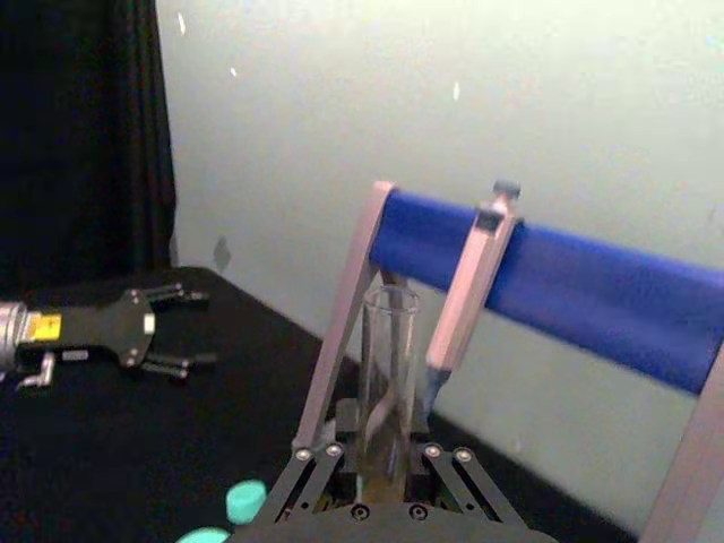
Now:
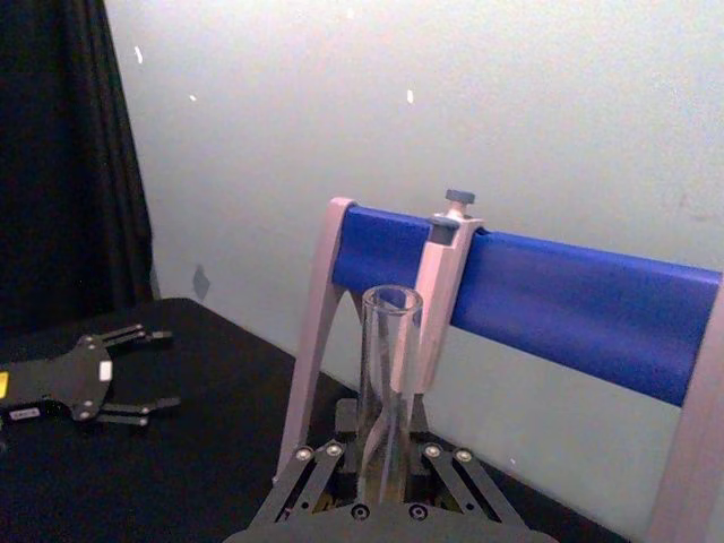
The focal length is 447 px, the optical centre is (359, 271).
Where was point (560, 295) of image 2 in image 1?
[593, 289]
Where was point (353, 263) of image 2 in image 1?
[392, 243]
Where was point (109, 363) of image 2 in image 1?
[152, 317]
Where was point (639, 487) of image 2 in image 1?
[640, 476]
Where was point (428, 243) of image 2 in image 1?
[472, 232]
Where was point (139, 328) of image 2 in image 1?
[179, 288]
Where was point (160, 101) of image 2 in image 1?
[198, 72]
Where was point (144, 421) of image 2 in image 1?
[183, 373]
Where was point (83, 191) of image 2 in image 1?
[113, 155]
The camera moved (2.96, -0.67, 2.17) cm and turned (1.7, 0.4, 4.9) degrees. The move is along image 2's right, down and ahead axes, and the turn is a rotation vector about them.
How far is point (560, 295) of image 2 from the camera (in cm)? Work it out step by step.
Same point in image 1: (593, 289)
Lens distortion: small
Corrected for the turn = (593, 289) rotated by (-1.7, -0.4, -4.9) degrees = (591, 282)
Disparity in x = 591 − 560 = 31 px
Pixels from centre = 591 − 359 = 232 px
Depth = (focal length × move right − pixels from centre × move ahead) ÷ disparity = (447 × 2.96 − 232 × 2.17) ÷ 31 = (1323.12 − 503.44) ÷ 31 = 819.68 ÷ 31 = 26.4 cm
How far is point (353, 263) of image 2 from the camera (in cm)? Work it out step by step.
Same point in image 1: (392, 243)
Lens distortion: small
Corrected for the turn = (392, 243) rotated by (-1.7, -0.4, -4.9) degrees = (387, 254)
Disparity in x = 387 − 353 = 34 px
Pixels from centre = 387 − 359 = 28 px
Depth = (focal length × move right − pixels from centre × move ahead) ÷ disparity = (447 × 2.96 − 28 × 2.17) ÷ 34 = (1323.12 − 60.76) ÷ 34 = 1262.36 ÷ 34 = 37.1 cm
